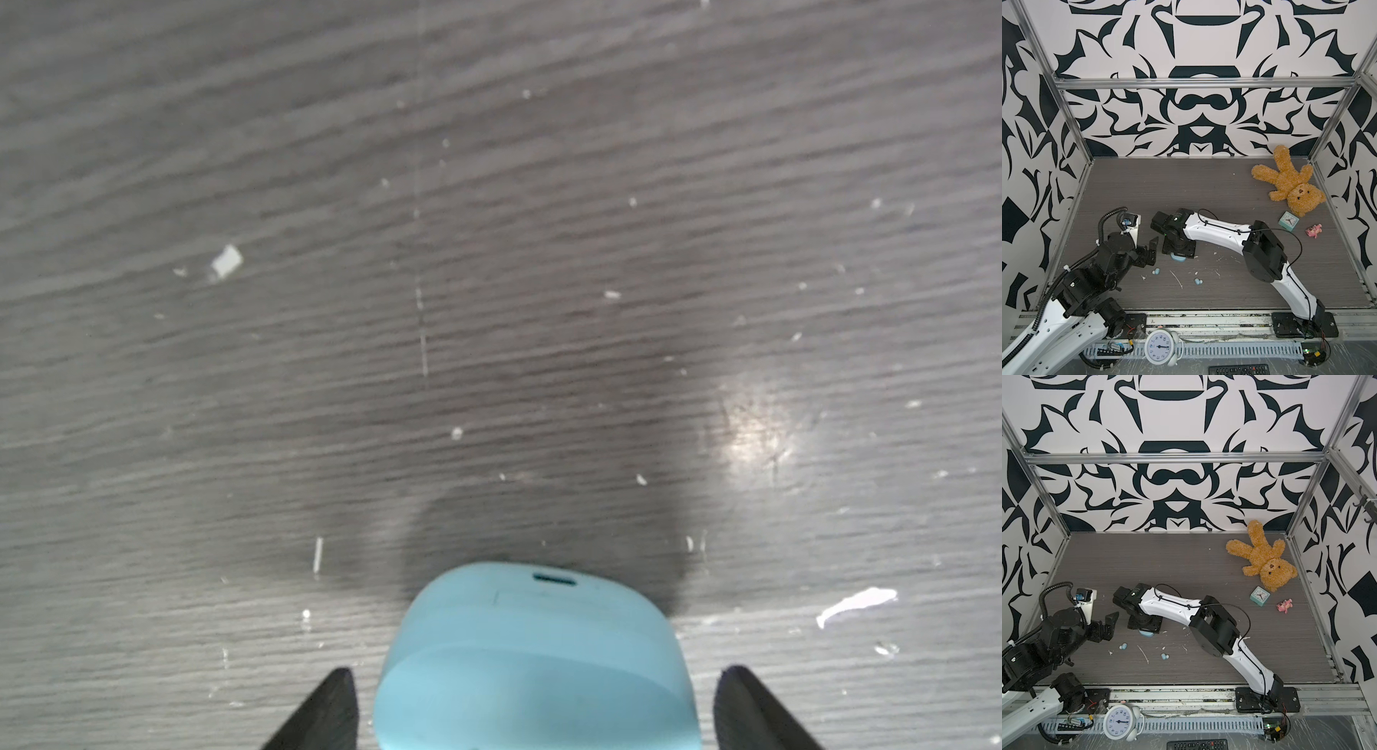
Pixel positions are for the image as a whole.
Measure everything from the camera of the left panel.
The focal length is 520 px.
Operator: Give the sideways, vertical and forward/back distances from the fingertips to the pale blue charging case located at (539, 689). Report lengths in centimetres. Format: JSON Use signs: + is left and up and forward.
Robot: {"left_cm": 0.2, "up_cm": 0.8, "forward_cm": -0.6}
